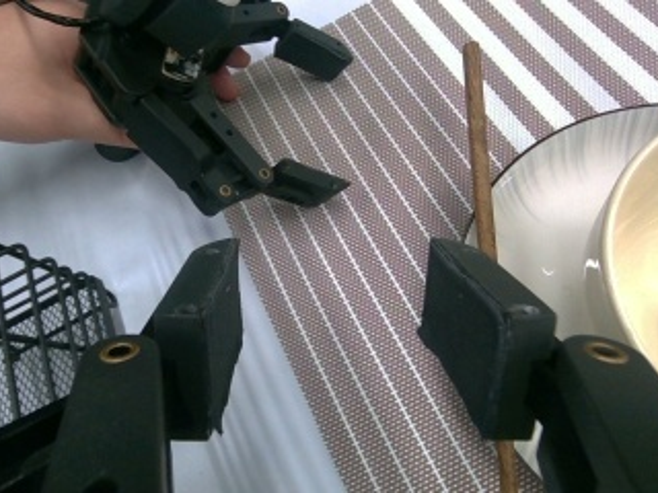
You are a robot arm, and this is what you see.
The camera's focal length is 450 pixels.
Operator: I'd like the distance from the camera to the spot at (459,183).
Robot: Its depth is about 23.5 centimetres.
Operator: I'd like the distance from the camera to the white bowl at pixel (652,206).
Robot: Its depth is about 18.1 centimetres.
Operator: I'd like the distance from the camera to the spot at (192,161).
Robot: Its depth is about 18.0 centimetres.
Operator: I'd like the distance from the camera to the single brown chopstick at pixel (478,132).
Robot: Its depth is about 19.9 centimetres.
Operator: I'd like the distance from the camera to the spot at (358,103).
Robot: Its depth is about 26.1 centimetres.
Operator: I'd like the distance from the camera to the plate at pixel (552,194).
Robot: Its depth is about 21.3 centimetres.
